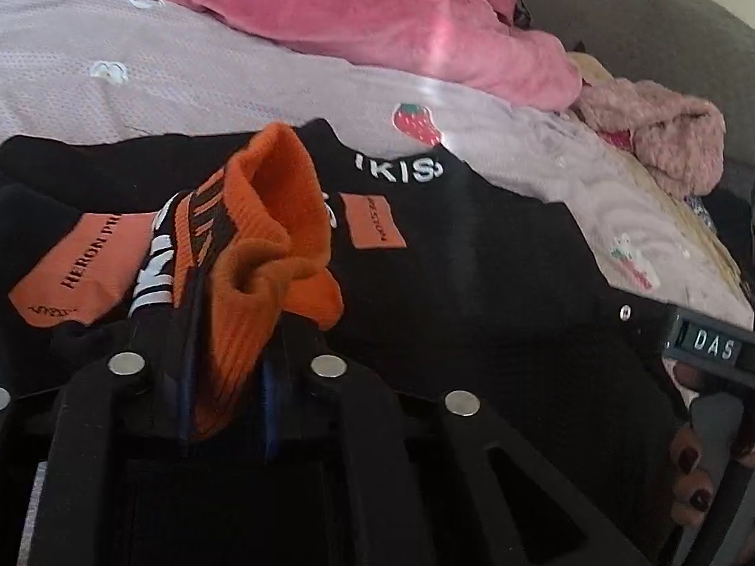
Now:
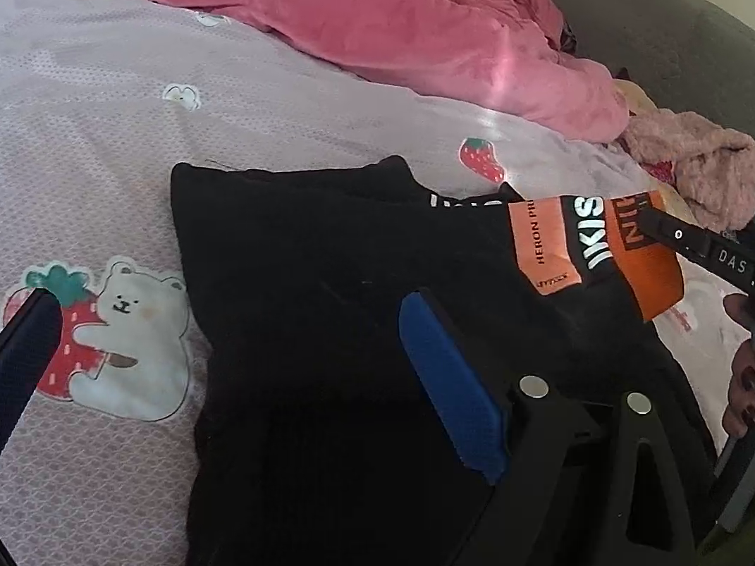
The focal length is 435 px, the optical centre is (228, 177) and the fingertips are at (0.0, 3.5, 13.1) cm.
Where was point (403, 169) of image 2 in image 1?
[327, 131]
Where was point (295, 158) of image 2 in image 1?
[216, 124]
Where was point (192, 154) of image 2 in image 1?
[114, 123]
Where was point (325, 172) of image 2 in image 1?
[244, 135]
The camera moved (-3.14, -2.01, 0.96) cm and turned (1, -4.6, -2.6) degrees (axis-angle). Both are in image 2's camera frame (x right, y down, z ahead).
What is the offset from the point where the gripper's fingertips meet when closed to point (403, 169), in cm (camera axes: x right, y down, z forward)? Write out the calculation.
Match in image 1: (327, 131)
Lens distortion: too large to triangulate
Estimated depth ≈ 32.1 cm
Right of the camera ≈ 13.7 cm
Down from the camera ≈ -0.6 cm
Offset = (right, down, depth) - fingertips = (13.7, -0.6, 32.1) - (0.0, 3.5, 13.1) = (13.7, -4.1, 19.0) cm
Would closing now pinch that exact spot? no
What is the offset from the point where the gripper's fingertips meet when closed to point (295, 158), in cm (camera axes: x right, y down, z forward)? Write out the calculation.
Match in image 1: (216, 124)
Lens distortion: small
Corrected for the turn = (216, 124) rotated by (-1, 4.6, 2.6) degrees = (253, 132)
Parallax in x = 253 - 295 = -42 px
Pixels from centre = 253 - 228 = 25 px
Depth = (focal length × move right - pixels from centre × move ahead) / parallax = (435 × (-3.14) - 25 × 0.96) / (-42) = (-1365.9 - 24) / (-42) = -1389.9 / (-42) = 33.1 cm
Right of the camera = (x - centre x) × depth / focal length = (295 - 228) × 33.1 / 435 = 5.1 cm
Down from the camera = (y - centre y) × depth / focal length = (158 - 177) × 33.1 / 435 = -1.4 cm
Offset = (right, down, depth) - fingertips = (5.1, -1.4, 33.1) - (0.0, 3.5, 13.1) = (5.1, -4.9, 20.0) cm
Would closing now pinch that exact spot? no
